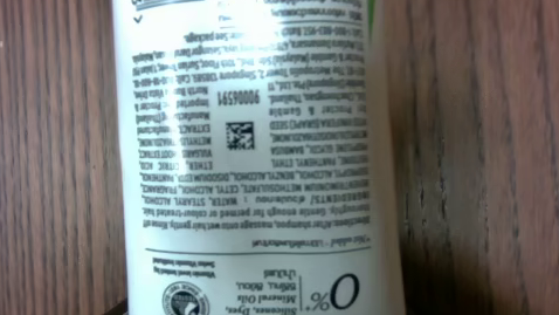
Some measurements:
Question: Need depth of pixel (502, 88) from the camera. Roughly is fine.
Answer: 4 inches

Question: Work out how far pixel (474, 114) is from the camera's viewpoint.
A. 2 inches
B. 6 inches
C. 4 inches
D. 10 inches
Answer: C

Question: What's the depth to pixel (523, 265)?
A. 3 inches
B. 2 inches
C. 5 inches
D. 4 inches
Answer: D

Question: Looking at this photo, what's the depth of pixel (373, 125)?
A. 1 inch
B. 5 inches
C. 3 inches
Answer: C

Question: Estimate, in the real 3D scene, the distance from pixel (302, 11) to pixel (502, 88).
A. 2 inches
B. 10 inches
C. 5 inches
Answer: A

